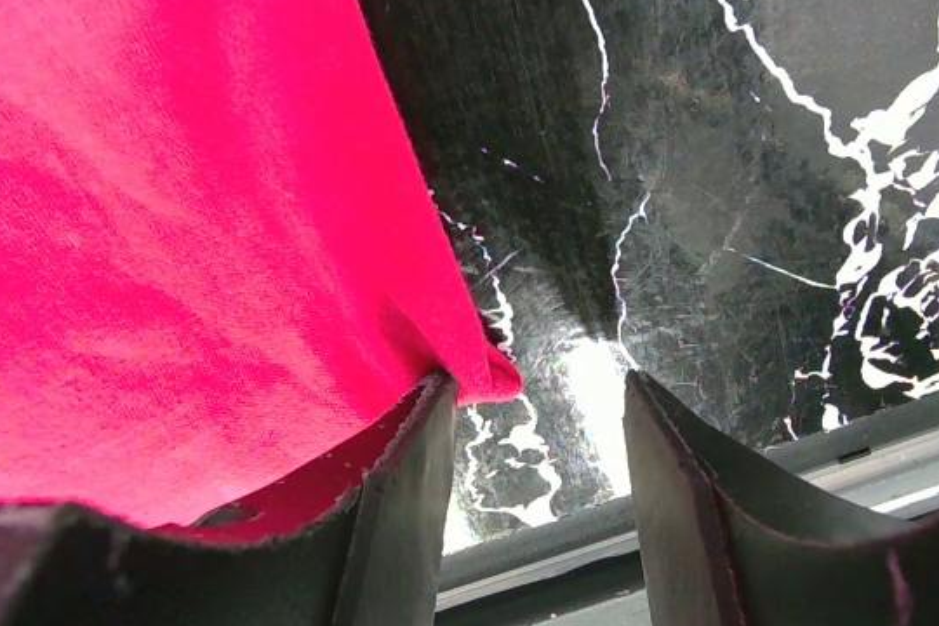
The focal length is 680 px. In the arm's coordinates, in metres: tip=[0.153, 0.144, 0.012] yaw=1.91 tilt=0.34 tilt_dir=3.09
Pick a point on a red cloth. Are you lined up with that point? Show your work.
Red cloth: at (221, 282)
Where the gripper would land: (531, 363)
Gap right in the picture ≈ -0.057 m
Gap up in the picture ≈ 0.034 m
Picture right, in the arm's axes = (cos(yaw), sin(yaw)) = (cos(1.91), sin(1.91)) = (-0.333, 0.943)
Picture up, in the arm's axes = (-sin(yaw), cos(yaw)) = (-0.943, -0.333)
Move = gap right · picture right + gap up · picture up = -0.057 · (-0.333, 0.943) + 0.034 · (-0.943, -0.333) = (-0.013, -0.065) m
New position = tip + move = (0.153, 0.144) + (-0.013, -0.065) = (0.140, 0.079) m
Distance to move = √((-0.013)² + (-0.065)²) = 0.066 m
Lined up (within 0.02 m)? 0.066 ≥ 0.02, so no
